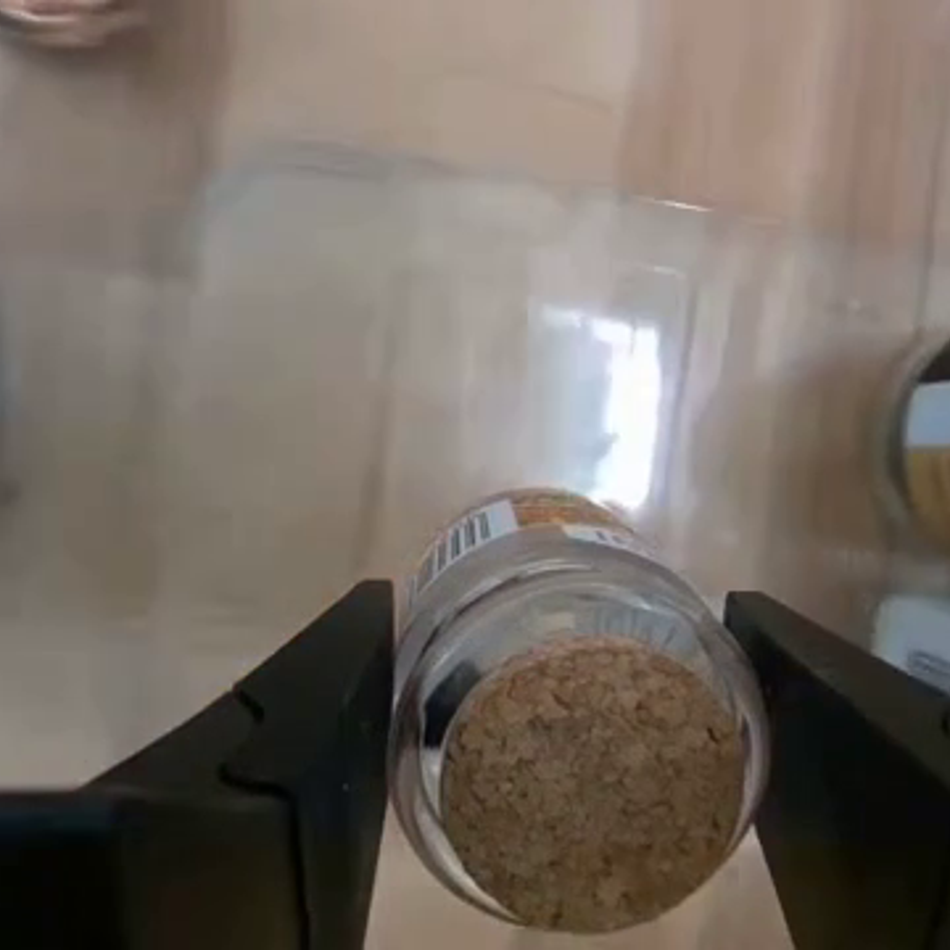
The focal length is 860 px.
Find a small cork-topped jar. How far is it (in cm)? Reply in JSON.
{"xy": [576, 716], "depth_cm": 8.3}
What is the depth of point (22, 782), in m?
0.182
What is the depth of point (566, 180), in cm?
19.3
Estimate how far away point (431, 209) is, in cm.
18.9
